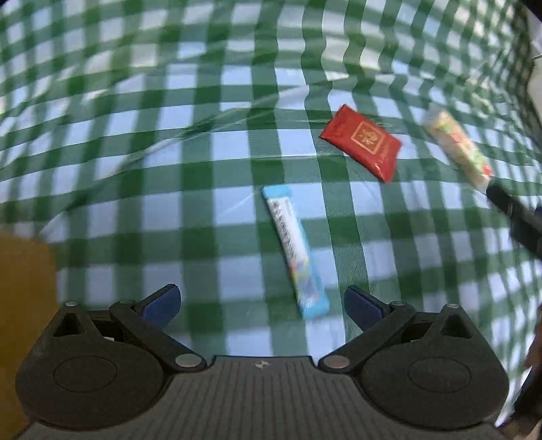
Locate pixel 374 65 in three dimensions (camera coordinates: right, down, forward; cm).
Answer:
(15.2, -22.2, 27.0)

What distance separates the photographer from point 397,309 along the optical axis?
0.086 m

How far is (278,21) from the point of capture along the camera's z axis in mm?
237

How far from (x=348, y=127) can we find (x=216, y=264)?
180 mm

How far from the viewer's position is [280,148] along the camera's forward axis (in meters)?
0.219

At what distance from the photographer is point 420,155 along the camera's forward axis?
0.235 metres

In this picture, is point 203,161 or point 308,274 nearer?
point 308,274

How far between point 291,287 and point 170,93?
22.6cm

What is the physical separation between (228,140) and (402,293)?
207 millimetres

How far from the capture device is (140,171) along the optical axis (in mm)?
202

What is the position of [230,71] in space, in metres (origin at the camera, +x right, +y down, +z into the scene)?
(-0.038, -0.174, 0.242)

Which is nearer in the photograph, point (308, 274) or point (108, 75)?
point (308, 274)

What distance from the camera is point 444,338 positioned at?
58mm

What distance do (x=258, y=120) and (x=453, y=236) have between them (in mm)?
234

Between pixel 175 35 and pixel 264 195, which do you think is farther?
pixel 175 35

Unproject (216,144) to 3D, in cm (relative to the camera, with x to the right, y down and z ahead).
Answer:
(-4.2, -7.3, 21.4)

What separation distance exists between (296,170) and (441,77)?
0.343m

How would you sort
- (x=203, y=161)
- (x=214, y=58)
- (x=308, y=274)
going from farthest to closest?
(x=214, y=58), (x=203, y=161), (x=308, y=274)

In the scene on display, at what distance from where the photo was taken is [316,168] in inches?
8.56

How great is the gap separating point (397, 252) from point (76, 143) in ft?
1.121

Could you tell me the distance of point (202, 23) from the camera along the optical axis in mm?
223

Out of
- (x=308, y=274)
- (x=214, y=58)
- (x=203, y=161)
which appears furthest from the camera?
(x=214, y=58)

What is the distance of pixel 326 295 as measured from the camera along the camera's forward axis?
0.187 metres
